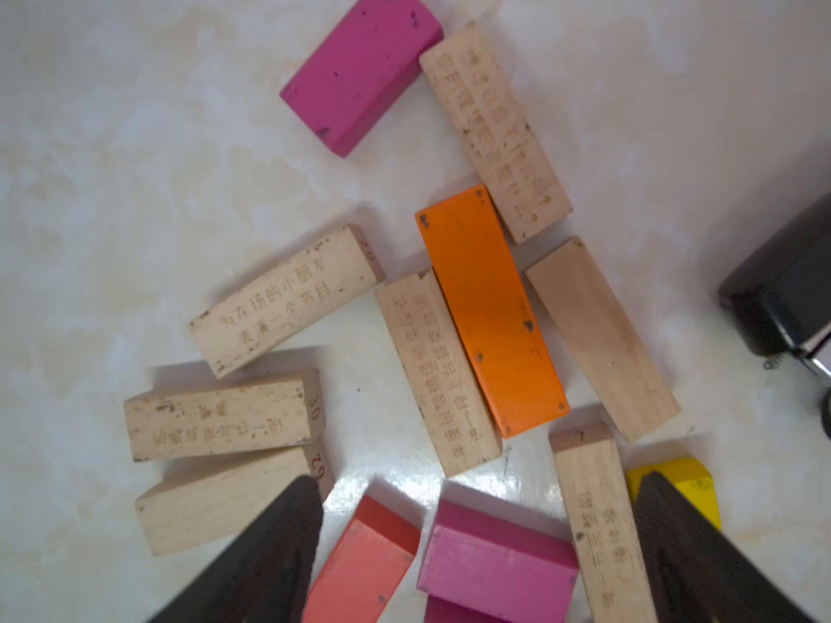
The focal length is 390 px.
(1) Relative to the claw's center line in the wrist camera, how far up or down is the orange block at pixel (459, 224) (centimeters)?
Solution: Roughly 3.6 centimetres up.
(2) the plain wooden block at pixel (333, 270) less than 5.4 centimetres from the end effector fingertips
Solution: No.
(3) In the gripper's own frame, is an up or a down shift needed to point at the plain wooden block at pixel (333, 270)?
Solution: Shift up.
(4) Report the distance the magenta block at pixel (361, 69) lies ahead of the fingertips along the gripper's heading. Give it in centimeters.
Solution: 10.0 centimetres in the pointing direction.
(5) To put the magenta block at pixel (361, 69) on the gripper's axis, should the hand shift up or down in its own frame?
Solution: The gripper should go up.
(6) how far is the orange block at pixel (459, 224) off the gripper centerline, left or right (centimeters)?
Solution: Just about 0.6 centimetres left.
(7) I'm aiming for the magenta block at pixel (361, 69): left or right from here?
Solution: Pretty sure it's left.
